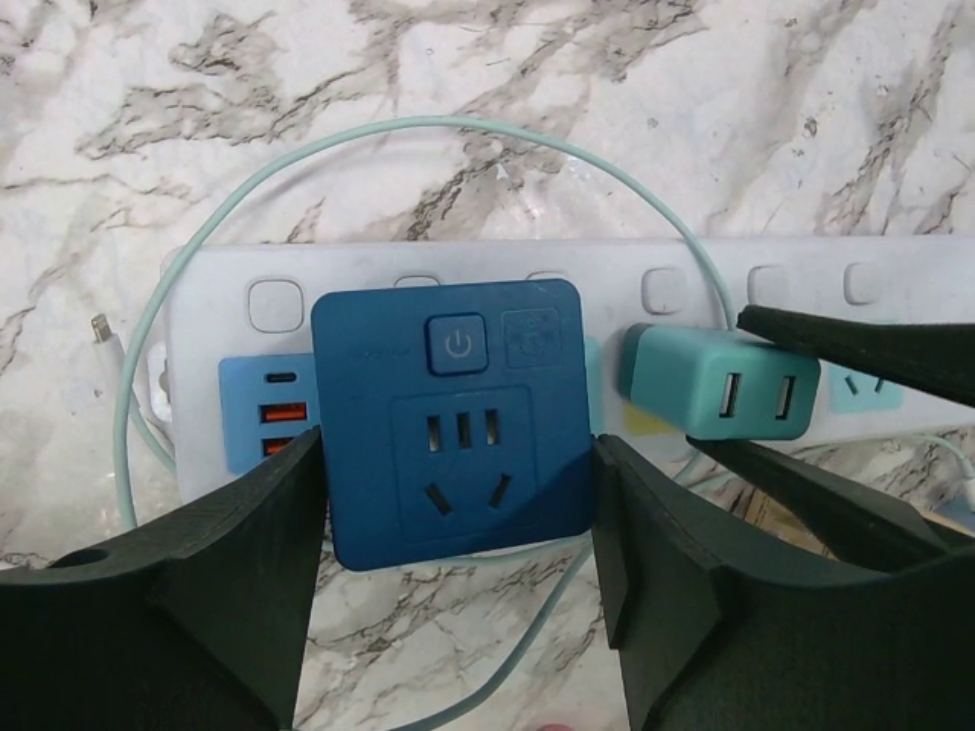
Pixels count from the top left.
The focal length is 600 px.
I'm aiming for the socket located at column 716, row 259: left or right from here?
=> My answer: right.
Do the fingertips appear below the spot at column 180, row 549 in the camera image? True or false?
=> False.
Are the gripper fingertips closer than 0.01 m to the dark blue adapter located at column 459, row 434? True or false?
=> False
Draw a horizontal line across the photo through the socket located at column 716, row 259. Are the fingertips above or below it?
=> In the photo, the fingertips are below the socket located at column 716, row 259.
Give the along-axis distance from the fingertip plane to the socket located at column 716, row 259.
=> Still 8.5 cm.
